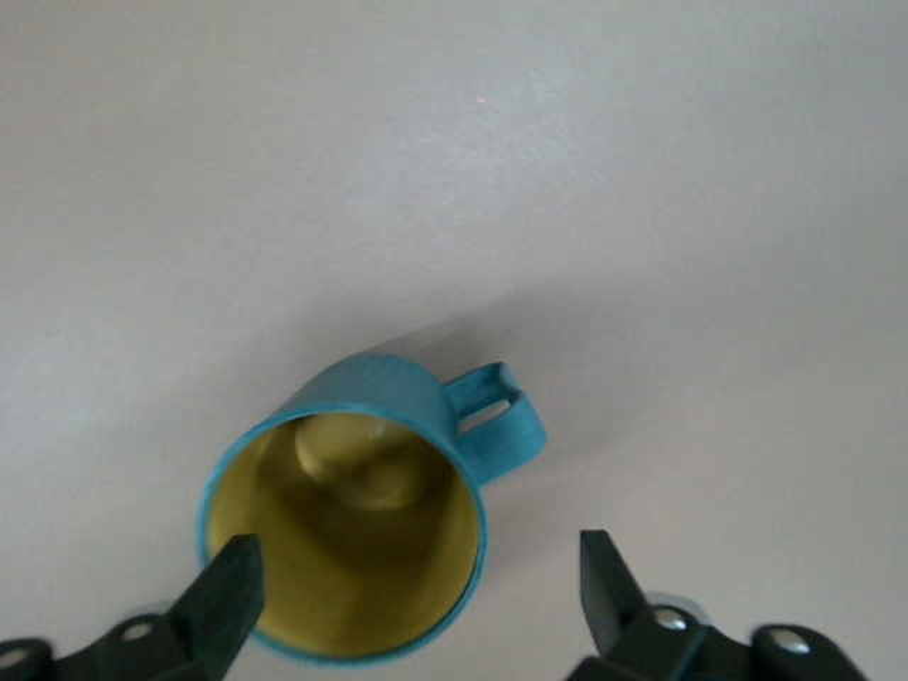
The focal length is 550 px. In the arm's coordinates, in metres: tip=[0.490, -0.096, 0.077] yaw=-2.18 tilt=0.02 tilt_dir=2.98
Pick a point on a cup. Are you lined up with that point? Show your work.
Cup: pixel (358, 483)
Going straight down, the gripper lands at: (429, 454)
Offset right in the image ≈ -0.032 m
Offset up in the image ≈ -0.012 m
Image right, in the arm's axes = (cos(yaw), sin(yaw)) = (cos(-2.18), sin(-2.18)) = (-0.572, -0.820)
Image up, in the arm's axes = (-sin(yaw), cos(yaw)) = (0.820, -0.572)
Move = offset right · image right + offset up · image up = -0.032 · (-0.572, -0.820) + (-0.012) · (0.820, -0.572) = (0.008, 0.033) m
Goal = tip + move = (0.490, -0.096) + (0.008, 0.033) = (0.498, -0.063) m
Distance to move = √(0.008² + 0.033²) = 0.034 m
Lined up (within 0.02 m)? 0.034 ≥ 0.02, so no
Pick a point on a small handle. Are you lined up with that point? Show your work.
Small handle: pixel (497, 446)
Going straight down, the gripper lands at: (429, 454)
Offset right in the image ≈ 0.027 m
Offset up in the image ≈ 0.013 m
Image right, in the arm's axes = (cos(yaw), sin(yaw)) = (cos(-2.18), sin(-2.18)) = (-0.572, -0.820)
Image up, in the arm's axes = (-sin(yaw), cos(yaw)) = (0.820, -0.572)
Move = offset right · image right + offset up · image up = 0.027 · (-0.572, -0.820) + 0.013 · (0.820, -0.572) = (-0.005, -0.030) m
Goal = tip + move = (0.490, -0.096) + (-0.005, -0.030) = (0.485, -0.126) m
Distance to move = √((-0.005)² + (-0.030)²) = 0.030 m
Lined up (within 0.02 m)? 0.030 ≥ 0.02, so no
